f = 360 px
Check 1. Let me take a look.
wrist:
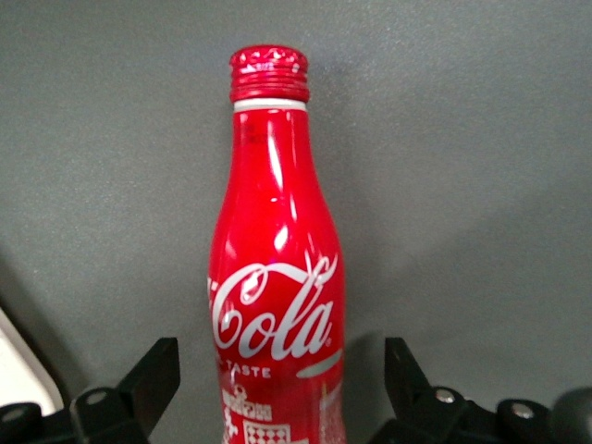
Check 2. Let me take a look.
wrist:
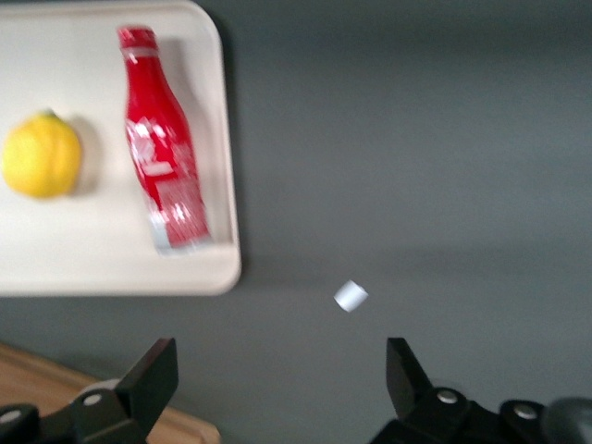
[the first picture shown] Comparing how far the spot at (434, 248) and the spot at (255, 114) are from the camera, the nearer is the spot at (255, 114).
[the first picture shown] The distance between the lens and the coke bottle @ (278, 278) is 107 mm.
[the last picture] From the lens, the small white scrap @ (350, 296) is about 370 mm away.
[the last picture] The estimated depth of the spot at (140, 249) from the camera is 362 mm.
